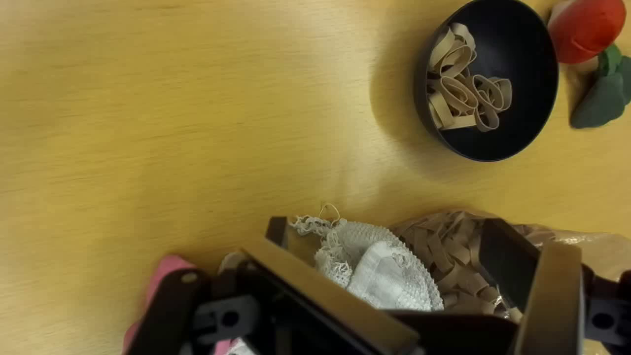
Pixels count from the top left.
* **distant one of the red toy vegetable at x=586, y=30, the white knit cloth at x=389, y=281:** red toy vegetable
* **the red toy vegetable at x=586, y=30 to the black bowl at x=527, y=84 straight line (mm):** 83
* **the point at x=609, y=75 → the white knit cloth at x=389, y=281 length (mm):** 423
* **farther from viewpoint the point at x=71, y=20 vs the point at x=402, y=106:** point at x=402, y=106
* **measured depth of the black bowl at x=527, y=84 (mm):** 448
